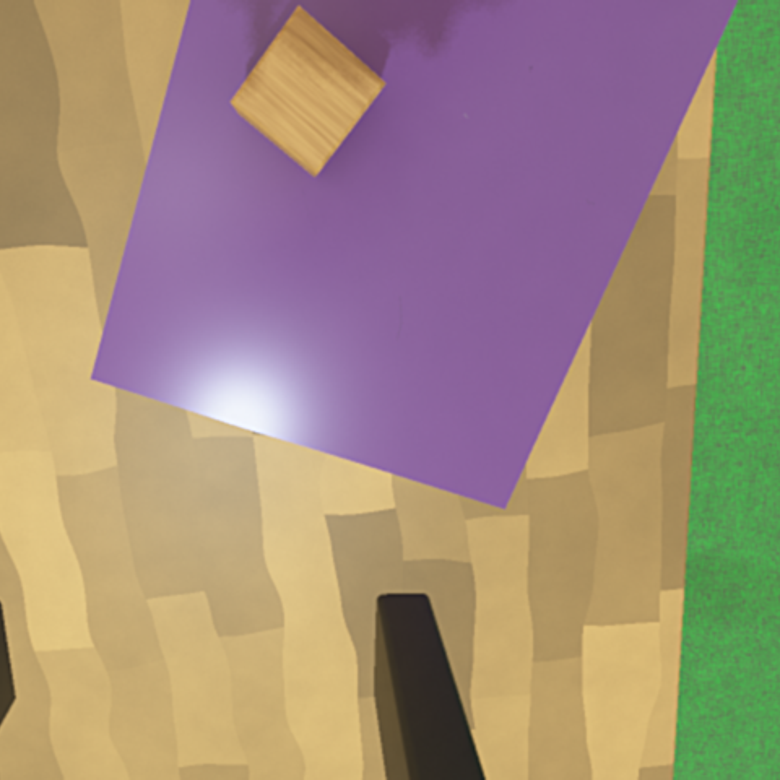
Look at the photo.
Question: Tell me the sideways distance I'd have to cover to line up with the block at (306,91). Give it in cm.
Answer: Looks like 1.6cm right.

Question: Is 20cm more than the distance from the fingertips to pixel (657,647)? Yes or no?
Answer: no

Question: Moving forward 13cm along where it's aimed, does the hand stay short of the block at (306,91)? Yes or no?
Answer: yes

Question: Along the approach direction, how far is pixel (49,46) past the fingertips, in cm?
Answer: Approx. 23.9cm.

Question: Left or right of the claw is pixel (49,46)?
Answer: Left for pixel (49,46).

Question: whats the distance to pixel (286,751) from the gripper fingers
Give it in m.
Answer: About 0.344m straight-line.

